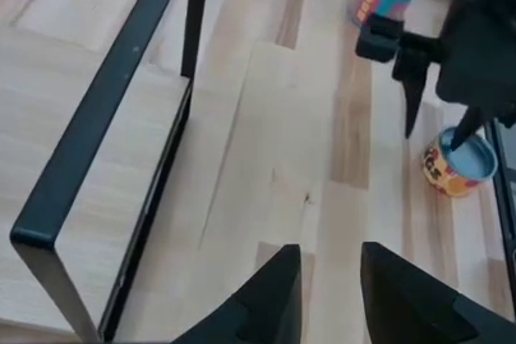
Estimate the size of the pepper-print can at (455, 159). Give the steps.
Physical size: about 5.8 cm
Edge pixels: (435, 139), (480, 183)
Size in the image = sqrt((480 - 435)^2 + (183 - 139)^2) = 63 px
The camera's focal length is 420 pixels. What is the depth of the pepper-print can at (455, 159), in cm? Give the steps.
Distance = focal length * physical size / size in the image = 420 * 5.8 / 63 = 38.7 cm
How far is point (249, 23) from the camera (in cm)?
44.6
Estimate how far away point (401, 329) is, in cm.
7.7
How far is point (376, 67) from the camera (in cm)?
47.0
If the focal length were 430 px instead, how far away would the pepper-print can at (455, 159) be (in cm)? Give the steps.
Distance = focal length * physical size / size in the image = 430 * 5.8 / 63 = 39.6 cm
